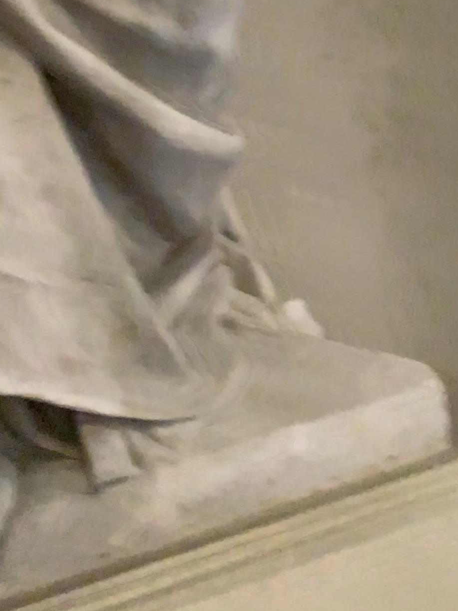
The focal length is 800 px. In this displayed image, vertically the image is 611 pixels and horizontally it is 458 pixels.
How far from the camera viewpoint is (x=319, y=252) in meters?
2.44

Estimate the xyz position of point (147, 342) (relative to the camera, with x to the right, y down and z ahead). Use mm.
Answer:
(-140, 63, 1381)

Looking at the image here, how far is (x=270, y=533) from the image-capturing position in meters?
1.41

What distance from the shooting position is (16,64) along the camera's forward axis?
1.10 meters

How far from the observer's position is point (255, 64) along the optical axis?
7.79 feet

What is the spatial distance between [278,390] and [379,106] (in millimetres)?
1130

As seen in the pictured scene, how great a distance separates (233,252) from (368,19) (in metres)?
0.83

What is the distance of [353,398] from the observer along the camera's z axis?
5.13ft

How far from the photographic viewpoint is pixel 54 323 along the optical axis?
1213 millimetres

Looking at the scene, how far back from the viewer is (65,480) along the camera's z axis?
4.47ft

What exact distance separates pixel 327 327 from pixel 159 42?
4.50 ft

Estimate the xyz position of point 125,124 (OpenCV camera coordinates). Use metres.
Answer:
(-0.16, -0.28, 1.22)

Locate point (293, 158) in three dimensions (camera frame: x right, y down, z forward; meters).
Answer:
(0.20, -0.44, 2.40)

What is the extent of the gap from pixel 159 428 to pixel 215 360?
0.25m

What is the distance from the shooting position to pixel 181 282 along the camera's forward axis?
5.59 feet

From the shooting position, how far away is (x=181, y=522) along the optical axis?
4.71ft

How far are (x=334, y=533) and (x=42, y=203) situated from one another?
0.76m
